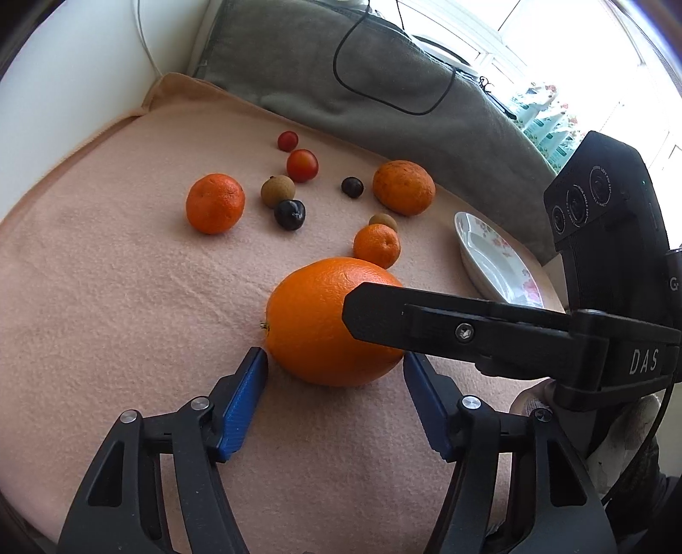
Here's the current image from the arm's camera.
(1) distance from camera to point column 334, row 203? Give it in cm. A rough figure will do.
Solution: 25cm
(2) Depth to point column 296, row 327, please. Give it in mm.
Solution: 102mm
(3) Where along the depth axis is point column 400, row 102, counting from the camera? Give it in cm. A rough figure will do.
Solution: 29cm
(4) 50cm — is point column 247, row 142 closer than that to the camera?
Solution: Yes
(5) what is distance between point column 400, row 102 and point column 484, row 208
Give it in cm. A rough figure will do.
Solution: 26cm
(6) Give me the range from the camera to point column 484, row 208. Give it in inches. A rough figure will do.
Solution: 17in
